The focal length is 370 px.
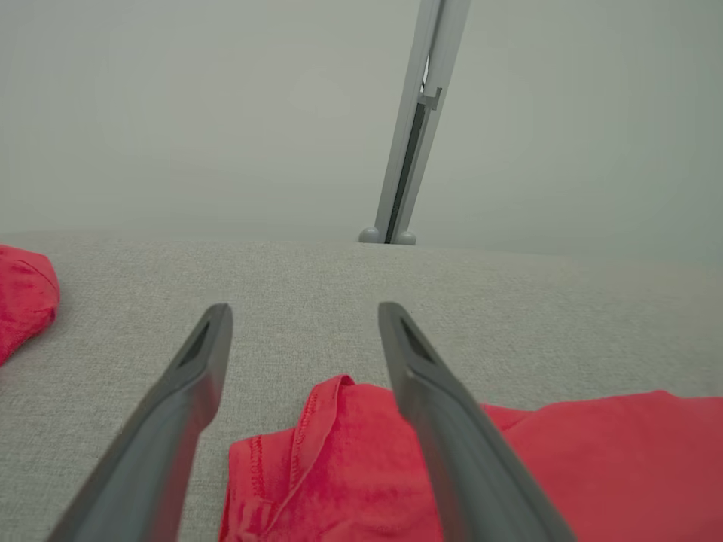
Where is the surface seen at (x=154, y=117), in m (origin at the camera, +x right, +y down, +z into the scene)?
(-0.345, -0.258, 0.583)

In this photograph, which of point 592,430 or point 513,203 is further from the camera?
point 513,203

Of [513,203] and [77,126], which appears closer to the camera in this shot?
[77,126]

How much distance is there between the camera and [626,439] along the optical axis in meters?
0.21

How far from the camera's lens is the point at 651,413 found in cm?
22.9

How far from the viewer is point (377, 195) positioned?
73.0 centimetres

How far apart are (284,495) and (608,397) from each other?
20.7 centimetres

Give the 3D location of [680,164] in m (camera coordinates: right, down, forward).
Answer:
(0.605, -0.203, 0.760)

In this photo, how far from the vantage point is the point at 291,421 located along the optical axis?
20.1 centimetres

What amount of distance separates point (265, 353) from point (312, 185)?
50.3cm

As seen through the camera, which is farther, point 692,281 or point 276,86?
point 276,86

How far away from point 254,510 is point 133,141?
2.145ft

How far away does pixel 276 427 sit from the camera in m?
0.20

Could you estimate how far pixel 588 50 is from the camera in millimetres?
634

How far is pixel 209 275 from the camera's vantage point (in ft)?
1.04

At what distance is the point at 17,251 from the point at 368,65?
1.818 ft

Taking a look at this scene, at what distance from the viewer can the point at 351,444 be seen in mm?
178

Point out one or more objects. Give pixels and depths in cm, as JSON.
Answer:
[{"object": "red hem", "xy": [315, 460], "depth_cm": 16.4}]
